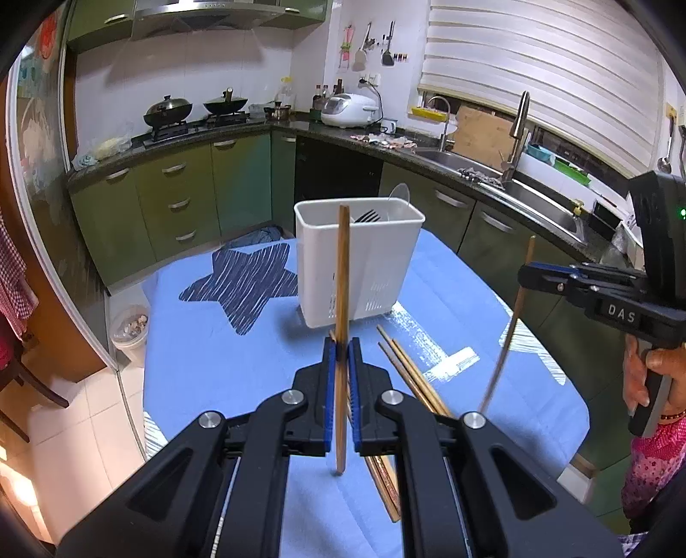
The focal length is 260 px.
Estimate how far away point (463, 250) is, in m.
0.862
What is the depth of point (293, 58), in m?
1.587
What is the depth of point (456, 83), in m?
1.067
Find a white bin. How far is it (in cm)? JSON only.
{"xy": [382, 247], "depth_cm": 29.3}
